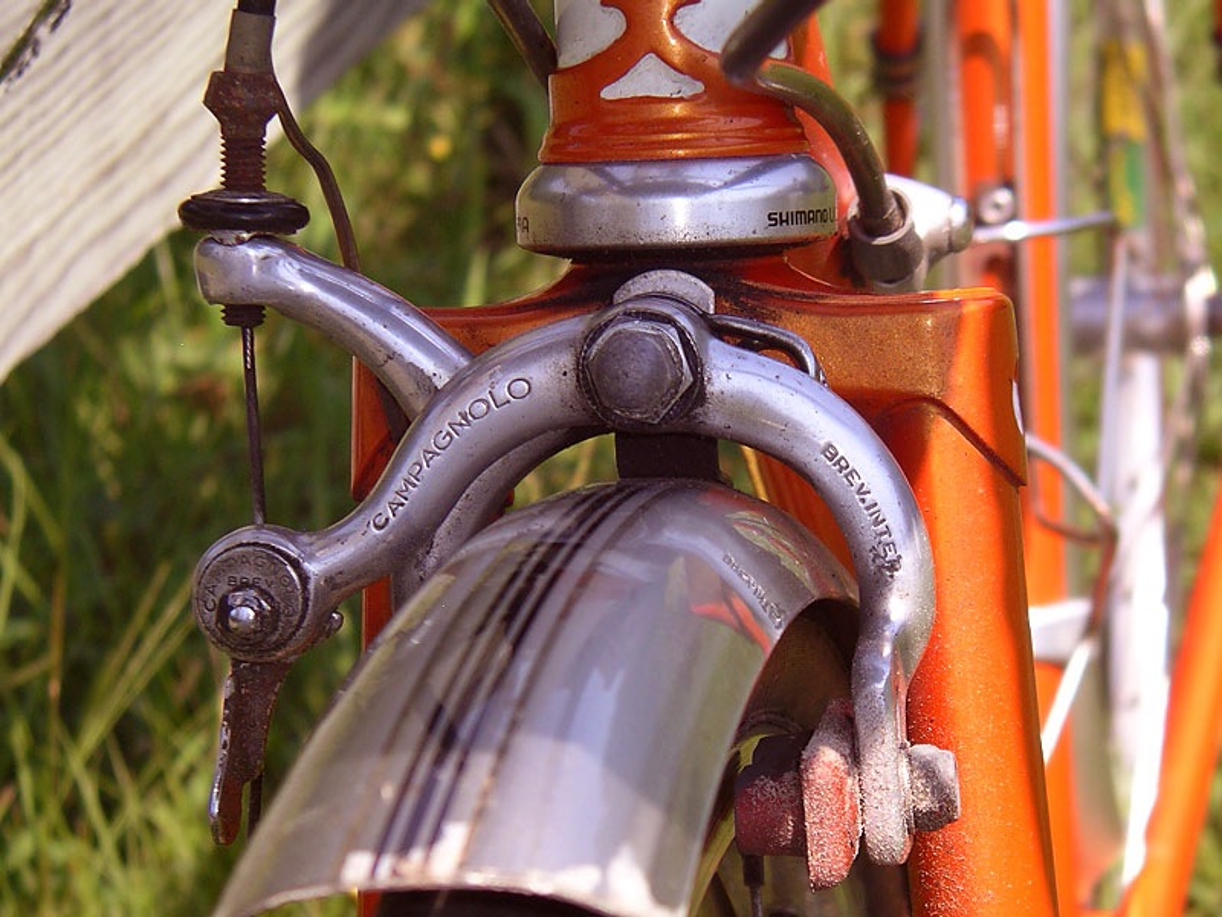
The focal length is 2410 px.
### Checking: how far is the brake center bolt at [637, 370] from my camera right now?
about 282 mm

### Hey, how wide's the brake center bolt at [637, 370]?
about 13 mm

